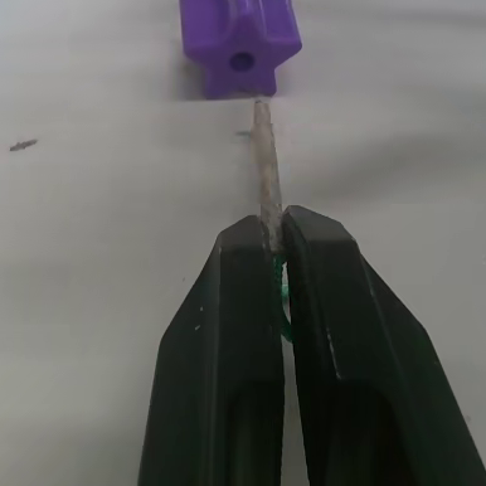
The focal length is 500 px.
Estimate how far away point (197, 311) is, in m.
0.071
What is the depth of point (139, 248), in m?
0.120
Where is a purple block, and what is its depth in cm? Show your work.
Pixel: (241, 40)
Edges: (183, 40), (294, 12)
Apparent size = sqrt((294 - 183)^2 + (40 - 12)^2) = 114 px
True size: about 3.3 cm
Distance = focal length * true size / apparent size = 500 * 3.3 / 114 = 14.5 cm
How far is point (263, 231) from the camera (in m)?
0.086
